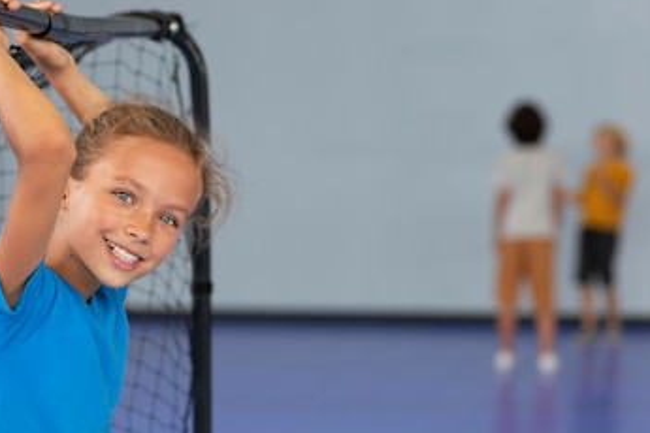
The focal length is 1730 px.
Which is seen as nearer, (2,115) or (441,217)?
(2,115)

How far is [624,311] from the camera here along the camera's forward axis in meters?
15.1

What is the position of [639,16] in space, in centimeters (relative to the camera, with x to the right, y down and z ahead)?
(268, -171, 1487)

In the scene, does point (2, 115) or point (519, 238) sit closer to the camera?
point (2, 115)

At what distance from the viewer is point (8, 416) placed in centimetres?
291

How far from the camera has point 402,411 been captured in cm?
1079

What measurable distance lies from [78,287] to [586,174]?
11.4 m

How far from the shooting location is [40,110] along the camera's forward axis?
2.73 metres

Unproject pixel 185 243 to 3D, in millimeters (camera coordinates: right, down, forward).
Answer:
(-375, 73, 4659)

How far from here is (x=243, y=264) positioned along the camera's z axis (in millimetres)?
15454

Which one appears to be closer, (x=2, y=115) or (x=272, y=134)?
(x=2, y=115)

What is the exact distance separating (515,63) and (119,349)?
480 inches

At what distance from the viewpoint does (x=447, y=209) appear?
15.2 meters

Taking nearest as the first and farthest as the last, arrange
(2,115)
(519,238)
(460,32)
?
(2,115) < (519,238) < (460,32)

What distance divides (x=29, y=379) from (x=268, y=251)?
12518 millimetres

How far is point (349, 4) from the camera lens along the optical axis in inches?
596

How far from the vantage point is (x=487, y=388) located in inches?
462

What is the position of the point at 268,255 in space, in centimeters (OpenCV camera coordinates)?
(-50, 34, 1543)

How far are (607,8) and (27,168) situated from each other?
41.5 feet

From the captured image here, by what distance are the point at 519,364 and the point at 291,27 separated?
4.01m

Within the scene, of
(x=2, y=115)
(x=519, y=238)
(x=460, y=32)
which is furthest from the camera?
(x=460, y=32)

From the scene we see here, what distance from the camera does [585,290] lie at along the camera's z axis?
46.7 feet

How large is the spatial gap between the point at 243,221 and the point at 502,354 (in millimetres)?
3502
